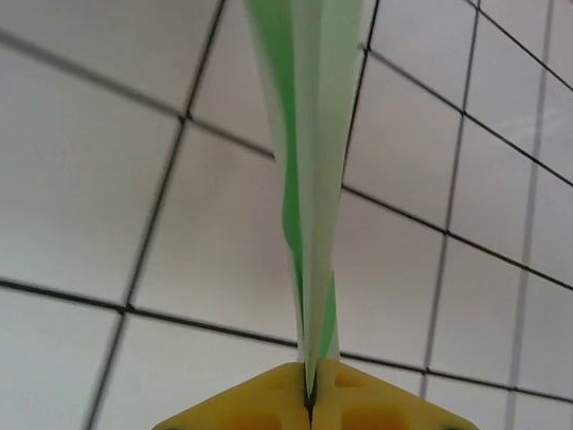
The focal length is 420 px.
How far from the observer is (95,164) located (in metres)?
0.20

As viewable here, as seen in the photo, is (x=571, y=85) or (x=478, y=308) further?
(x=571, y=85)

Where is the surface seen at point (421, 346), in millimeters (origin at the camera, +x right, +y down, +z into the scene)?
(92, 90, 279)

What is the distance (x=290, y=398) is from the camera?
72 mm

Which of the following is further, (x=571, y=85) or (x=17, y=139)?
(x=571, y=85)

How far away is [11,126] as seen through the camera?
7.22 inches

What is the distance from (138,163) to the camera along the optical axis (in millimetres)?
206

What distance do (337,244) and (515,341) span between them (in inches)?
7.54

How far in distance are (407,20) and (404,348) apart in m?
0.24

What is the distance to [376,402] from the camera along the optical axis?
0.227 feet

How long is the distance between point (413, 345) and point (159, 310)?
170 millimetres

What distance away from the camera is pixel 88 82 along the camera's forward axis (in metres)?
0.20

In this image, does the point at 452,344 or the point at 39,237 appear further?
the point at 452,344

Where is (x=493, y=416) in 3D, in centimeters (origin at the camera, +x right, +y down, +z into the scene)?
(15.8, 15.4, 30.6)

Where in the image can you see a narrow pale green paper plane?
(305, 133)

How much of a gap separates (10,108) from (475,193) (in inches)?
11.97

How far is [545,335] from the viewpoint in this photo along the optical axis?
1.148 ft

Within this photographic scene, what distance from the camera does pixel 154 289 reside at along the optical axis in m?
0.20
